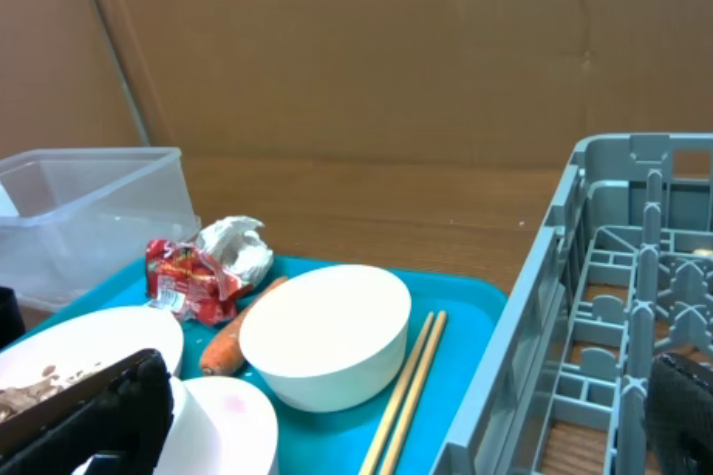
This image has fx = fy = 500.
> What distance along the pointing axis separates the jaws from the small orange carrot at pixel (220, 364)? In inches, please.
approx. 7.9 inches
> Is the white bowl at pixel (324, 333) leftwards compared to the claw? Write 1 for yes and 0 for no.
1
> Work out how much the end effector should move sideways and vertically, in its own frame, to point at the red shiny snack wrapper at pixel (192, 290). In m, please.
0.198 meters left and 0.197 meters down
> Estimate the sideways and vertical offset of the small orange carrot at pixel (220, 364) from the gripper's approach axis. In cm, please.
13.5 centimeters left and 18.8 centimeters down
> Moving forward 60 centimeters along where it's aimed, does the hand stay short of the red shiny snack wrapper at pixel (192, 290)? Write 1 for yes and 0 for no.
0
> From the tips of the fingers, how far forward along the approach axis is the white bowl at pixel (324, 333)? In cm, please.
approx. 20.3 centimeters
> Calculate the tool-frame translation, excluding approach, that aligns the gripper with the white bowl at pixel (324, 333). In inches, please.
2.3 inches left and 6.3 inches down
